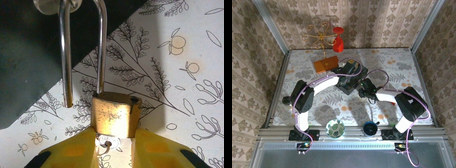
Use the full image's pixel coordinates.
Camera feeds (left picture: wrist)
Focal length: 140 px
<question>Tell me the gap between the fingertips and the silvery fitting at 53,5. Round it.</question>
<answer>8 centimeters from the fingertips.</answer>
